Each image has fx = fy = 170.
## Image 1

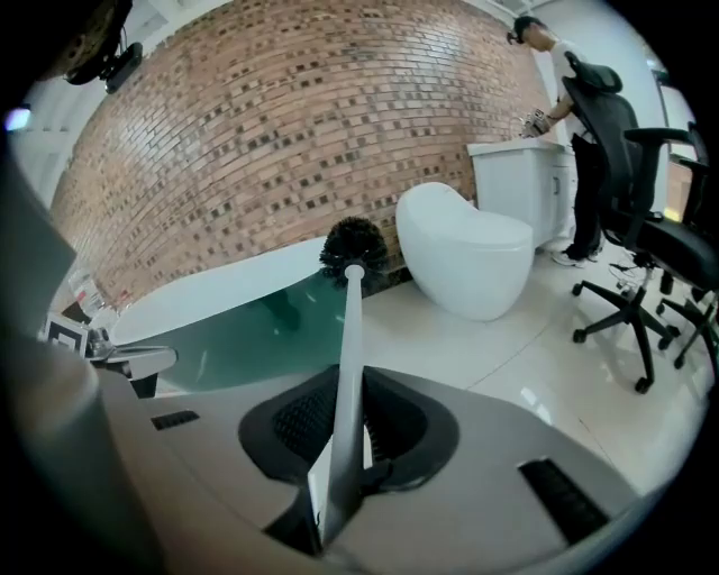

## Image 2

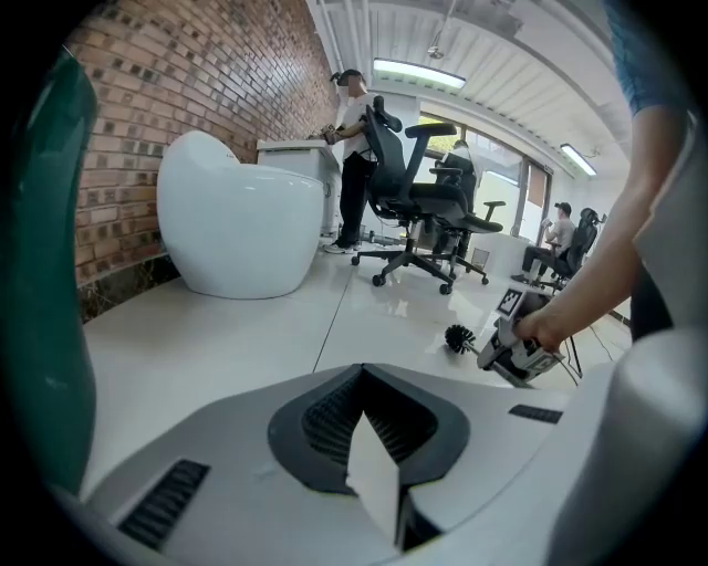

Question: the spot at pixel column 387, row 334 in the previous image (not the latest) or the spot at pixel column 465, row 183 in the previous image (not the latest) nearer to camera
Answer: The spot at pixel column 387, row 334 in the previous image (not the latest)

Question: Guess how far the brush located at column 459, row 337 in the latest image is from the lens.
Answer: 0.422 m

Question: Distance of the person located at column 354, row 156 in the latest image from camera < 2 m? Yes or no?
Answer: Yes

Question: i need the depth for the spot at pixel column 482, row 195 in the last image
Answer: 2.711 m

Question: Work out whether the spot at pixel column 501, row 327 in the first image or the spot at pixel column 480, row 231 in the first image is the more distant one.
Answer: The spot at pixel column 501, row 327 in the first image

